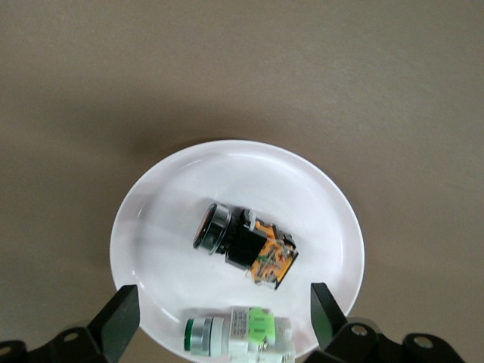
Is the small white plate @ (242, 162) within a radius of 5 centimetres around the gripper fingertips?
no
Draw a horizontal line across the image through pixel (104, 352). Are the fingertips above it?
Yes.
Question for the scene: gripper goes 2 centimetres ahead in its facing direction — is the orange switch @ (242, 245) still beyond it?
yes
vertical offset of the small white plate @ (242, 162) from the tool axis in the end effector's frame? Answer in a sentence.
Shift 6.9 centimetres up.
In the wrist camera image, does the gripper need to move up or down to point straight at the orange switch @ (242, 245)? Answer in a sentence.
Go up.
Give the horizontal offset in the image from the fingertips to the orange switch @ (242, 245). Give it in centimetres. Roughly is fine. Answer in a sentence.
That's 1 centimetre to the right.
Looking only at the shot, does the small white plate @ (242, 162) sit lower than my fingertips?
No.
